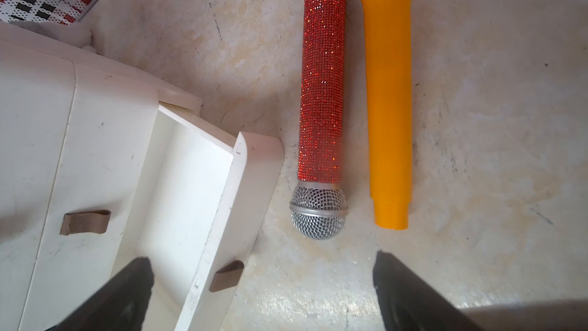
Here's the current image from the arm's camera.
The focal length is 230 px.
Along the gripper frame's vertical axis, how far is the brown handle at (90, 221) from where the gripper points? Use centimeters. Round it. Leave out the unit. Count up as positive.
-7

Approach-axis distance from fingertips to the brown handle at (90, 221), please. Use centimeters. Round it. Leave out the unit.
10

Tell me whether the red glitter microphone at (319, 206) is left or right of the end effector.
right

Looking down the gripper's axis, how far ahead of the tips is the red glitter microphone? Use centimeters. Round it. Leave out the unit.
9

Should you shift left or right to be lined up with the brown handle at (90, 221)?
left

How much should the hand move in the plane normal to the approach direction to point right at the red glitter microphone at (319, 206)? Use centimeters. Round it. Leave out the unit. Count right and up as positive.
(5, -4)

